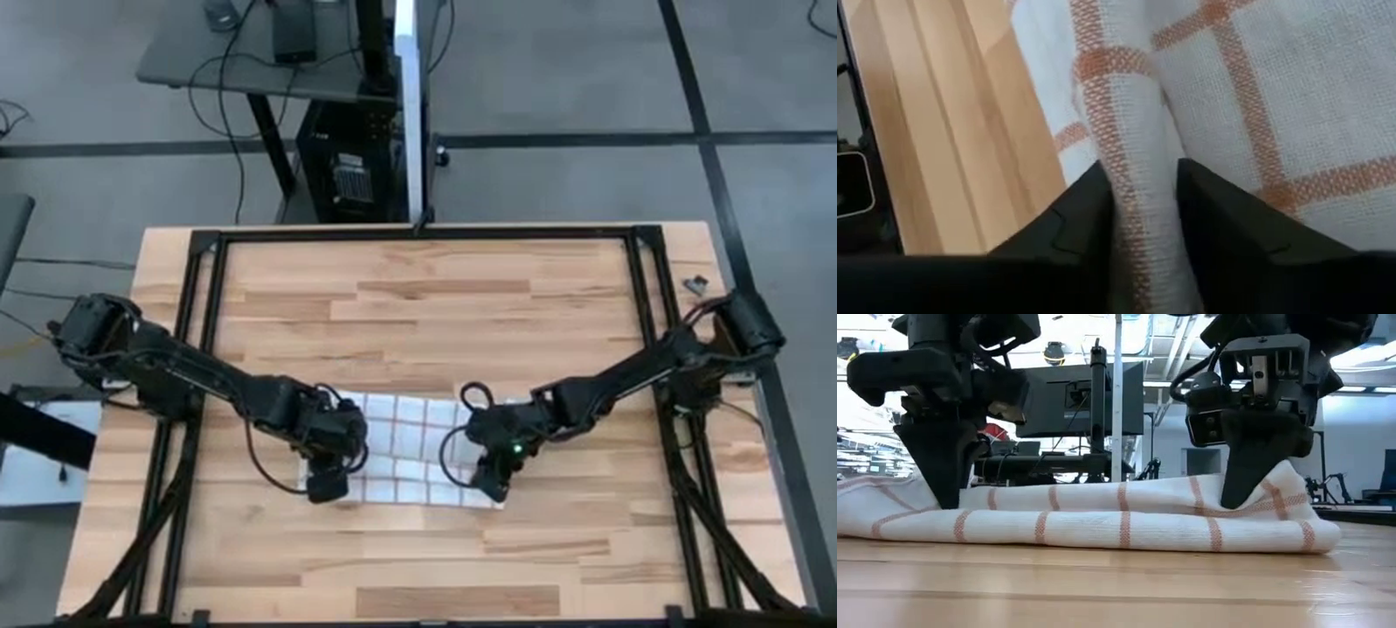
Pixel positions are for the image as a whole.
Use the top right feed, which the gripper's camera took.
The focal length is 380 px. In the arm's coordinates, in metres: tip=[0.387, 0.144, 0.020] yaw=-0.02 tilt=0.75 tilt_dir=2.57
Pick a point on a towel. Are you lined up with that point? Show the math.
Towel: at (1135, 124)
Going straight down, the gripper lands at: (1185, 169)
Offset right in the image: about 0.007 m (measured parallel to the ground, though from here the point appears left of the landing spot)
Offset up in the image: about 0.015 m
Image right, in the arm's axes = (cos(yaw), sin(yaw)) = (cos(-0.02), sin(-0.02)) = (1.000, -0.020)
Image up, in the arm's axes = (-sin(yaw), cos(yaw)) = (0.020, 1.000)
Move = offset right * image right + offset up * image up = 0.007 * (1.000, -0.020) + 0.015 * (0.020, 1.000) = (0.007, 0.015) m
New position = tip + move = (0.387, 0.144) + (0.007, 0.015) = (0.394, 0.159) m
Distance to move = sqrt(0.007^2 + 0.015^2) = 0.017 m
Lined up (within 0.02 m)? 0.017 < 0.02, so yes
